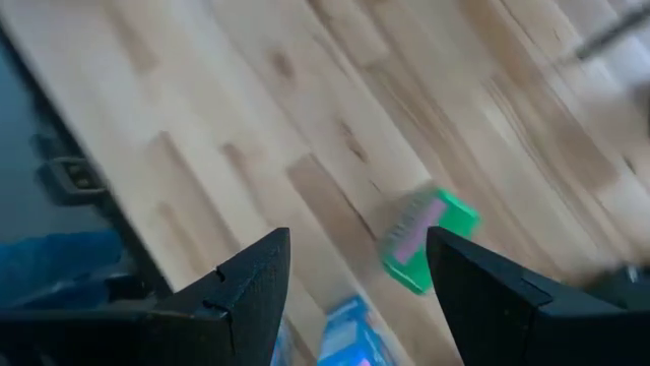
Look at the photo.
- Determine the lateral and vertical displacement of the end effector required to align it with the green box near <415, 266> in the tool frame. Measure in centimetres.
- 5.1 centimetres to the right, then 8.5 centimetres down
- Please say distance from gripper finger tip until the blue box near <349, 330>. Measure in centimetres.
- ~19.7 centimetres
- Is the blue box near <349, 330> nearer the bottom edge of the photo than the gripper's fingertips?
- yes
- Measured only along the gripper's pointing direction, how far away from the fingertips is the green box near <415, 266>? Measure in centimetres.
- ~10.6 centimetres
